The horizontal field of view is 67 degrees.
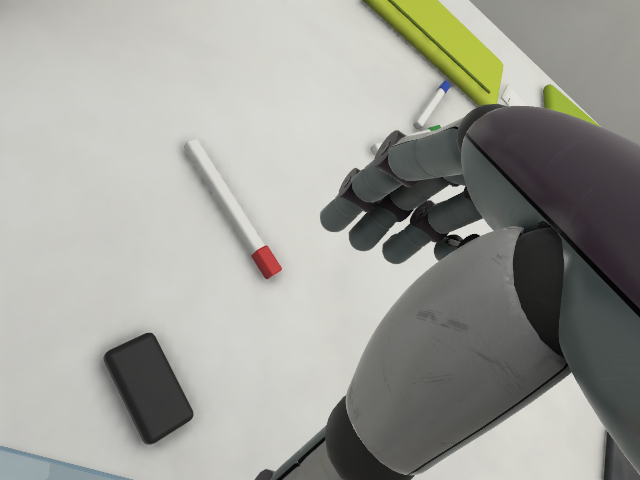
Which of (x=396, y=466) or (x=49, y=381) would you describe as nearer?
(x=396, y=466)

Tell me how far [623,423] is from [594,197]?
0.109ft

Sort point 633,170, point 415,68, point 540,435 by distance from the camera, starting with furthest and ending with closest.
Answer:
point 415,68, point 540,435, point 633,170

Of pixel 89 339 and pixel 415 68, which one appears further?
pixel 415 68

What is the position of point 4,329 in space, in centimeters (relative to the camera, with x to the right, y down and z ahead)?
(-19.7, 5.6, 30.4)

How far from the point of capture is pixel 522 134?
100mm

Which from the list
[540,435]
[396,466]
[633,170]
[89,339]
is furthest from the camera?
[540,435]

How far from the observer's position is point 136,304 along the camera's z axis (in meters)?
0.354

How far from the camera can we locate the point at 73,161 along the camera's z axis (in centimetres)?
37.1

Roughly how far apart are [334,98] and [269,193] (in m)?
0.178

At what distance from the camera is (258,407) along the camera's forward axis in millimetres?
372

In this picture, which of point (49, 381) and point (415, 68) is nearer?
point (49, 381)

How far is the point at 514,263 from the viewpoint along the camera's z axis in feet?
0.267

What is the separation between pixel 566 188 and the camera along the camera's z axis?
3.20 inches

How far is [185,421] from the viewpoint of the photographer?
12.90 inches

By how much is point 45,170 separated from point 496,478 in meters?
0.484

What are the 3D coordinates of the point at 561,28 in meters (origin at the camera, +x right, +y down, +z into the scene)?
(0.685, -0.600, 1.377)

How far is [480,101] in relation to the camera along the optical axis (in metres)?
0.746

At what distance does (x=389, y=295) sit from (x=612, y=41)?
130.2 centimetres

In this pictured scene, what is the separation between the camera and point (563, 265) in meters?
0.076

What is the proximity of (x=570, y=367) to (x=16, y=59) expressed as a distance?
0.441 m

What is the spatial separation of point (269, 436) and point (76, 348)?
152 millimetres

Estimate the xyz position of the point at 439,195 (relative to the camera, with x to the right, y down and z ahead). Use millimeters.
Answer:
(150, -56, 610)
